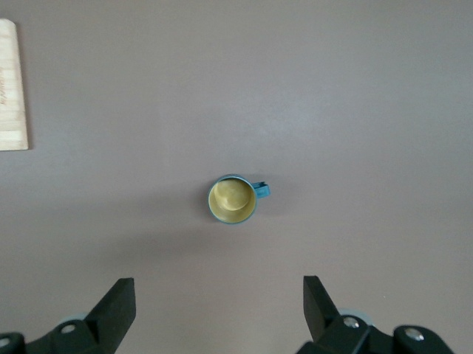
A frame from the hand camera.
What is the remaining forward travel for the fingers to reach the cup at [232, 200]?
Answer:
392 mm
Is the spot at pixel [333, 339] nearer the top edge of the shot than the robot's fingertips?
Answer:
no
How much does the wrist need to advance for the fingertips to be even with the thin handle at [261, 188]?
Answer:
375 mm
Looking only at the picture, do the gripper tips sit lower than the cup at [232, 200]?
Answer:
yes
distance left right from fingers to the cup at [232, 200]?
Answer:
3 mm right
